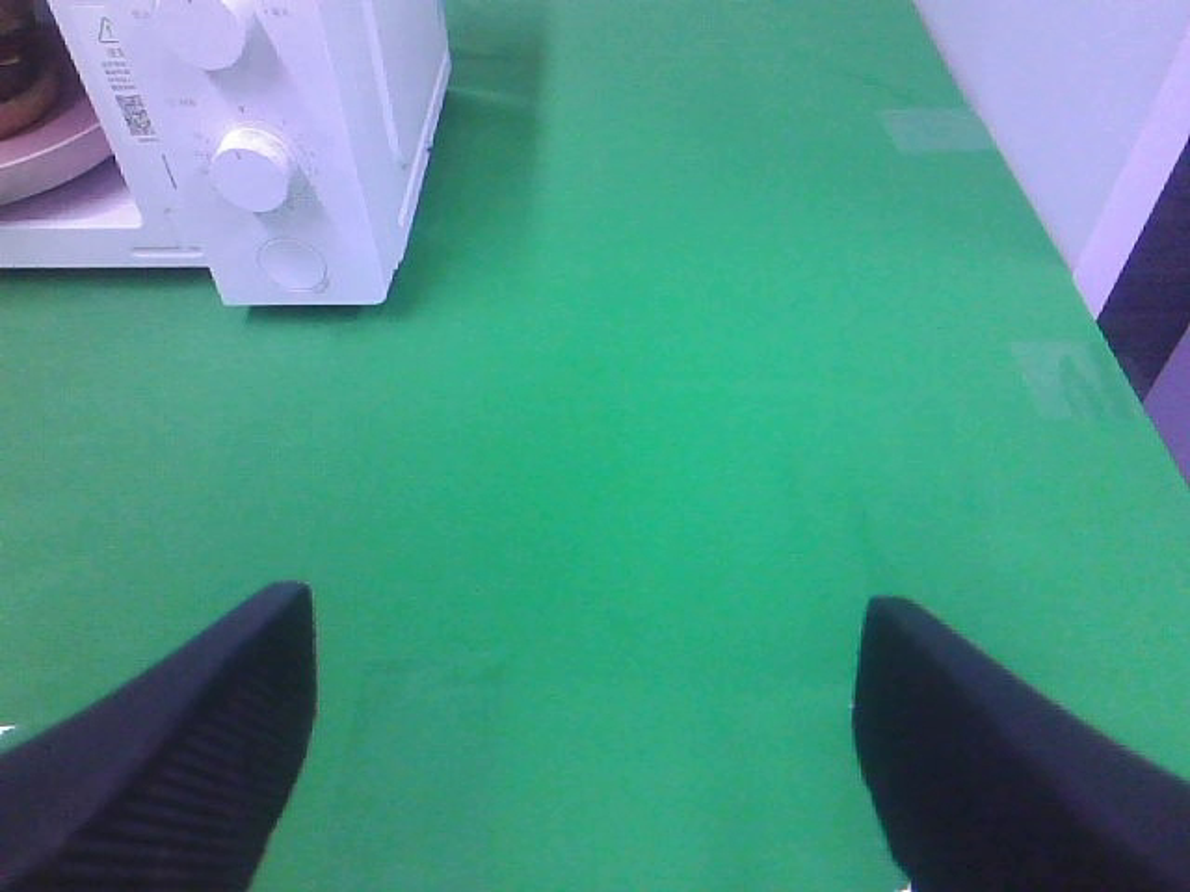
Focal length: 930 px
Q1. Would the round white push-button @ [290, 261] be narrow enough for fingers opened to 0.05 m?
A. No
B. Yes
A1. B. Yes

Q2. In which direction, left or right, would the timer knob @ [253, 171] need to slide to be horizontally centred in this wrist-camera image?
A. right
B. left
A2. A. right

